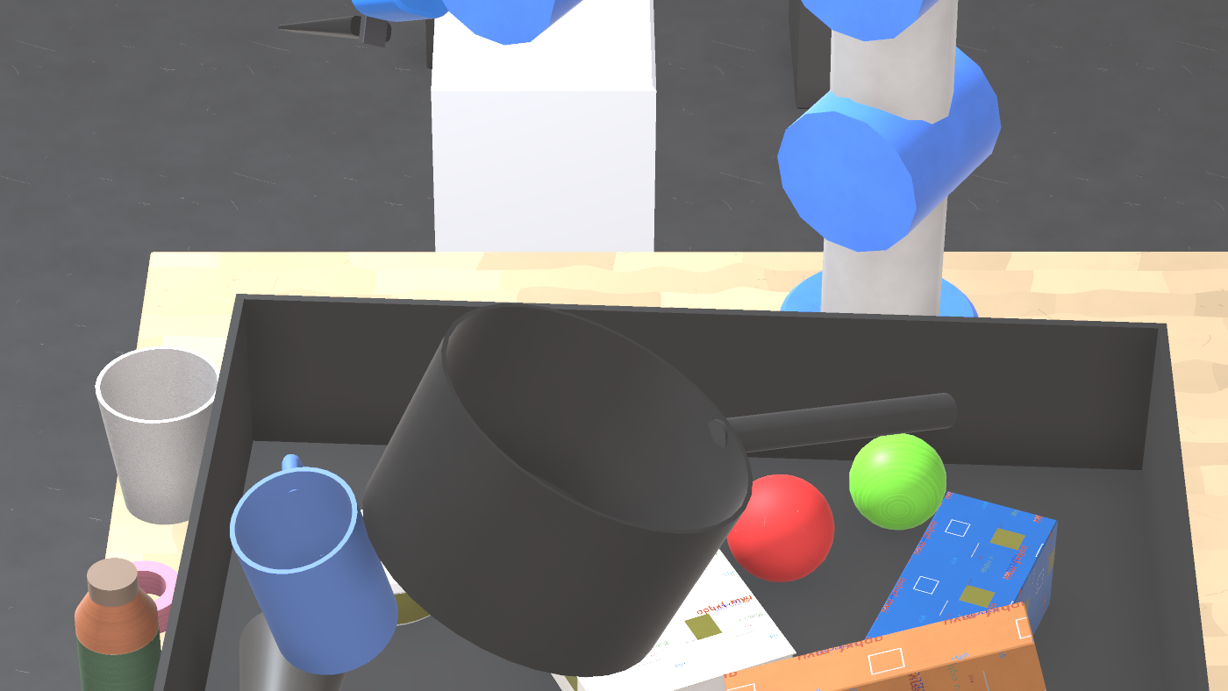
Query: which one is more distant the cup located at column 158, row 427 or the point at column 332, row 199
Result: the point at column 332, row 199
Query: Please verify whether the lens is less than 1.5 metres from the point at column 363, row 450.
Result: no
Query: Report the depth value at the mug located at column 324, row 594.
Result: 2.21 metres
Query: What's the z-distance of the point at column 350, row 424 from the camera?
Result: 2.54 metres
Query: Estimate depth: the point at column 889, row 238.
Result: 2.49 metres
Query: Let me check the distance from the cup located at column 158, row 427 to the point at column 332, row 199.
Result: 1.69 metres
